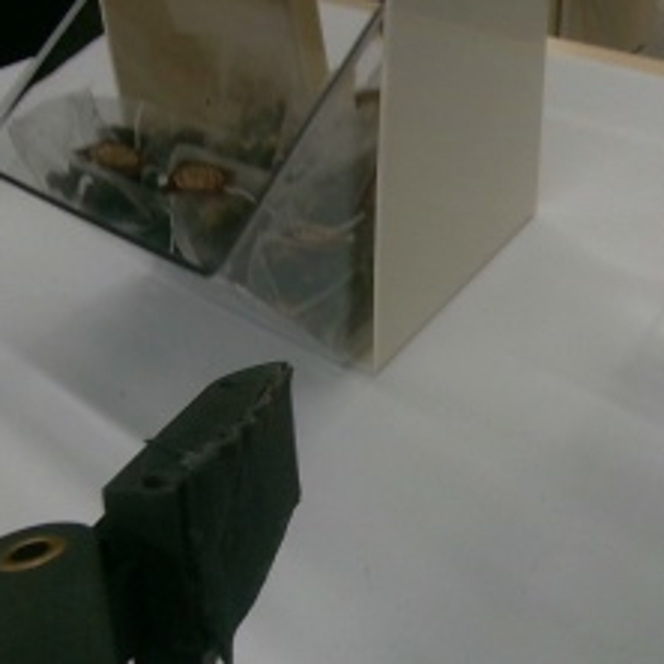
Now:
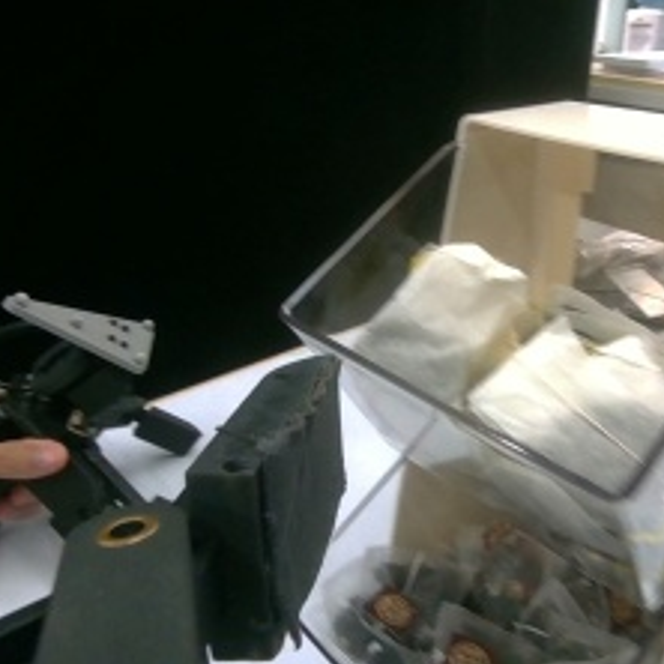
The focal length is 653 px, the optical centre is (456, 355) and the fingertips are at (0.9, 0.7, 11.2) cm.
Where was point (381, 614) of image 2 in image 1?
[97, 157]
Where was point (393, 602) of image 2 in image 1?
[114, 150]
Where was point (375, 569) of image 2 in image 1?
[98, 130]
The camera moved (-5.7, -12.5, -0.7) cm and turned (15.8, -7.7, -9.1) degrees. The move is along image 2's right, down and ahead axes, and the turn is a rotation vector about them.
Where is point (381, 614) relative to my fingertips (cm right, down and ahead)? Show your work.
In image 1: (97, 157)
Lens distortion: small
With the camera's turn undone = (97, 157) rotated by (-15.8, 7.7, 9.1) degrees = (237, 307)
Disparity in y = 307 - 614 = -307 px
Pixels from centre = 307 - 355 = -48 px
Depth = (focal length * move down - pixels from centre * move ahead) / disparity = (653 * (-12.5) - (-48) * (-0.7)) / (-307) = (-8162.5 - 33.6) / (-307) = -8196.1 / (-307) = 26.7 cm
Right of the camera = (x - centre x) * depth / focal length = (381 - 456) * 26.7 / 653 = -3.1 cm
Down from the camera = (y - centre y) * depth / focal length = (614 - 355) * 26.7 / 653 = 10.6 cm
Offset = (right, down, depth) - fingertips = (-3.1, 10.6, 26.7) - (0.9, 0.7, 11.2) = (-4.0, 9.9, 15.5) cm
Would closing now pinch that exact spot? no
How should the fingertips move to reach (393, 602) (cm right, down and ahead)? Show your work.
In image 1: (114, 150)
Lens distortion: small
With the camera's turn undone = (114, 150) rotated by (-15.8, 7.7, 9.1) degrees = (252, 303)
Disparity in y = 303 - 602 = -299 px
Pixels from centre = 303 - 355 = -52 px
Depth = (focal length * move down - pixels from centre * move ahead) / disparity = (653 * (-12.5) - (-52) * (-0.7)) / (-299) = (-8162.5 - 36.4) / (-299) = -8198.9 / (-299) = 27.4 cm
Right of the camera = (x - centre x) * depth / focal length = (393 - 456) * 27.4 / 653 = -2.6 cm
Down from the camera = (y - centre y) * depth / focal length = (602 - 355) * 27.4 / 653 = 10.4 cm
Offset = (right, down, depth) - fingertips = (-2.6, 10.4, 27.4) - (0.9, 0.7, 11.2) = (-3.5, 9.7, 16.2) cm
Would closing now pinch that exact spot? no
